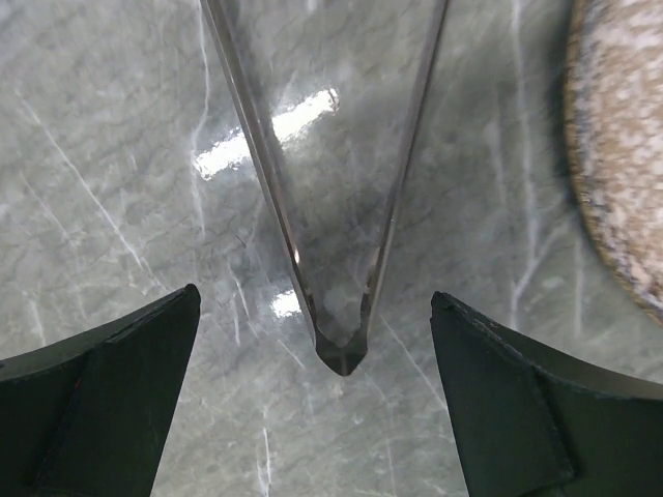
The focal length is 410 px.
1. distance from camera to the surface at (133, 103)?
16.9 cm
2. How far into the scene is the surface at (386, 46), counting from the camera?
15.9 cm
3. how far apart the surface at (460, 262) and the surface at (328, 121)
8.5 cm
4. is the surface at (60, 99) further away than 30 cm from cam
No
